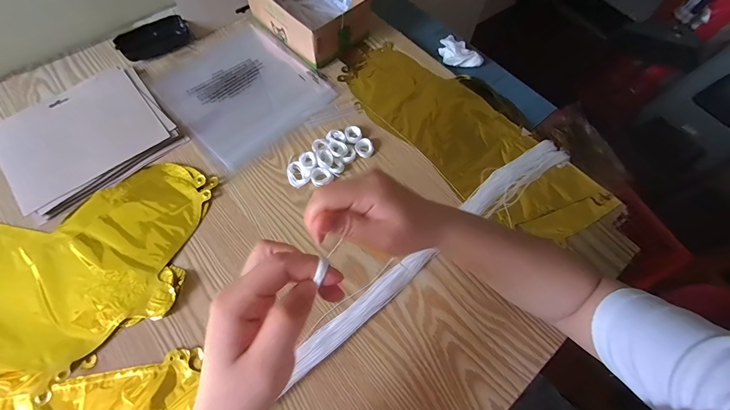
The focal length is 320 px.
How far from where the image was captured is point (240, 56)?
544 millimetres

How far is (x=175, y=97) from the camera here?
498 millimetres

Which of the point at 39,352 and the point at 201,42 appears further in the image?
the point at 201,42

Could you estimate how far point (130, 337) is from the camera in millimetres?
358

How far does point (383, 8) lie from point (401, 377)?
676 mm

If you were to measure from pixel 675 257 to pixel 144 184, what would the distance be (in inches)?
42.82

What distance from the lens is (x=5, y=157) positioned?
0.435 metres

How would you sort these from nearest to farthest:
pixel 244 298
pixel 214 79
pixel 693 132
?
pixel 244 298 < pixel 214 79 < pixel 693 132

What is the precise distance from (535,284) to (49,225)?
22.52 inches

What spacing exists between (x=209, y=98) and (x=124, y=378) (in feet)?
1.264

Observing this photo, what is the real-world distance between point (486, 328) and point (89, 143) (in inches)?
22.58

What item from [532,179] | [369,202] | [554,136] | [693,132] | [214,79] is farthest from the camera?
[693,132]

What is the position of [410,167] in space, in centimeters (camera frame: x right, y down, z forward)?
(6.6, -5.4, 46.5)

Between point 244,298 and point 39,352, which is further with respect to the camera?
point 39,352

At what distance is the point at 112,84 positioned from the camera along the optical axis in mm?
497

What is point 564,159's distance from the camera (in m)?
0.472

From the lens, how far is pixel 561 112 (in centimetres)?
83.3

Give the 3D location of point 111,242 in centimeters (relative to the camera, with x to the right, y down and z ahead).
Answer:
(-31.5, 4.6, 40.1)

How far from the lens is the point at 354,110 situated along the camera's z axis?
0.502 metres

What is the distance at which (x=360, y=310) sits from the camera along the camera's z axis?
367 millimetres

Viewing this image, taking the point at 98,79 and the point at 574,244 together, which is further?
the point at 98,79

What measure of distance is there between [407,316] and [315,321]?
0.346 feet

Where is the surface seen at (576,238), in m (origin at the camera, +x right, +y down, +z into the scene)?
(0.279, 0.045, 0.427)
